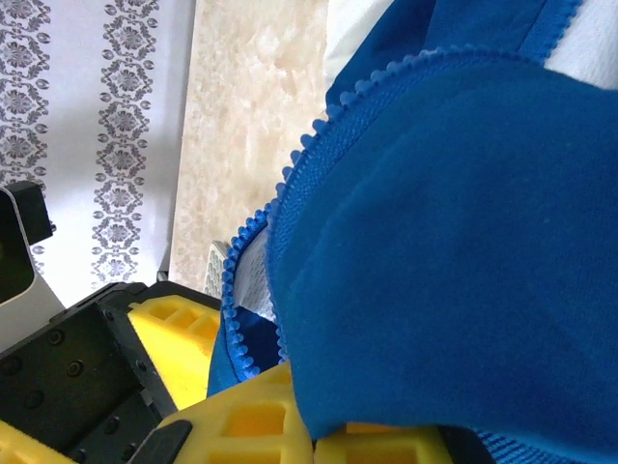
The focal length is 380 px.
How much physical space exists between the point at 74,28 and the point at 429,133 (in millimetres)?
630

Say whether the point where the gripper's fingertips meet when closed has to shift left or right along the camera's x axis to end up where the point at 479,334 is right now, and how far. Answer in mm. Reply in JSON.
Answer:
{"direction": "right", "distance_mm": 26}

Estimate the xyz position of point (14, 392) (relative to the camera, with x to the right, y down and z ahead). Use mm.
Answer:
(-104, 55, 133)

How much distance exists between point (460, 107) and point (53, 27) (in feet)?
2.079

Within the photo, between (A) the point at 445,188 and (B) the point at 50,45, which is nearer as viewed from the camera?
(A) the point at 445,188

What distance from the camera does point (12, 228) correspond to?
0.136 m

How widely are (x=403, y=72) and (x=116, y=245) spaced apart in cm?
64.0

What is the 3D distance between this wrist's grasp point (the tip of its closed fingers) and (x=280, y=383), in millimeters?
19

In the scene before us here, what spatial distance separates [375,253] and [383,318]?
0.040 feet

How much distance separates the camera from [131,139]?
0.599 m

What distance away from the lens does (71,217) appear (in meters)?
0.584

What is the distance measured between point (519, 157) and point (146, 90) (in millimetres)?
634

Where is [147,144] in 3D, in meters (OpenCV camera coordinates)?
(-0.262, -0.148, 0.612)

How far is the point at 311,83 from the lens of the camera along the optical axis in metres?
0.267

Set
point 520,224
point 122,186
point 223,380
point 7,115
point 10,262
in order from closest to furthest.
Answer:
point 520,224, point 223,380, point 10,262, point 7,115, point 122,186

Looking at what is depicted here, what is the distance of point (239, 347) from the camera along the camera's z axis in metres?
0.113

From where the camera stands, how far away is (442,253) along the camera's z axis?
67 millimetres

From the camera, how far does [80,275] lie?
0.611 m

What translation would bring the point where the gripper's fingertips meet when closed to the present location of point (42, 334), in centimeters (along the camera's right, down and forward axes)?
(-10.1, 0.2, 4.8)

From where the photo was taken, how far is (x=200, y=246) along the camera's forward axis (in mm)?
473

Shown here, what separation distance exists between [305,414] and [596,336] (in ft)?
0.158

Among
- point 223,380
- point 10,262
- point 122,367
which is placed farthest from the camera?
point 122,367

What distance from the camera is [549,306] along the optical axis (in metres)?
0.061

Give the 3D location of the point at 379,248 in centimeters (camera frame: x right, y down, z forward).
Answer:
(1.3, 0.2, 6.8)

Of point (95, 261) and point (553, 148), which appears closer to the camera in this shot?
point (553, 148)

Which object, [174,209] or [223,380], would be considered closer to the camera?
[223,380]

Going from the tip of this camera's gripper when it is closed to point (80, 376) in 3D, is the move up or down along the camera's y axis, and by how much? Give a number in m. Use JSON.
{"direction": "down", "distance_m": 0.021}
